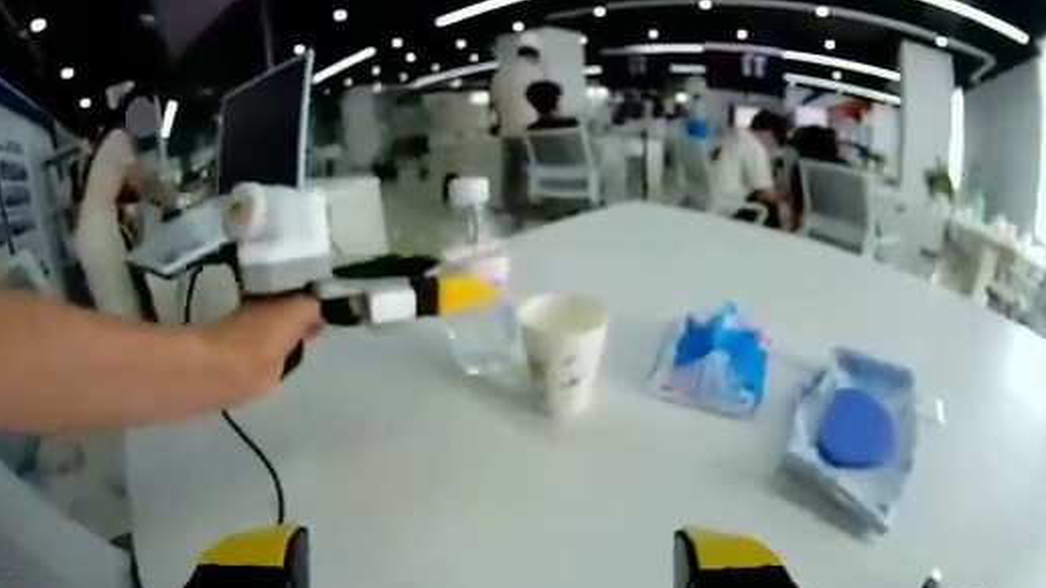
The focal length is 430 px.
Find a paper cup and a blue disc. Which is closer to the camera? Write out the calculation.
Paper cup: pixel (566, 343), depth ≈ 30.2 cm
Blue disc: pixel (850, 414), depth ≈ 27.1 cm
Comparison: 27.1 < 30.2
Answer: blue disc
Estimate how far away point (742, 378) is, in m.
0.33
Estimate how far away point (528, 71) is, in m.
2.88
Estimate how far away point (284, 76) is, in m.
0.53
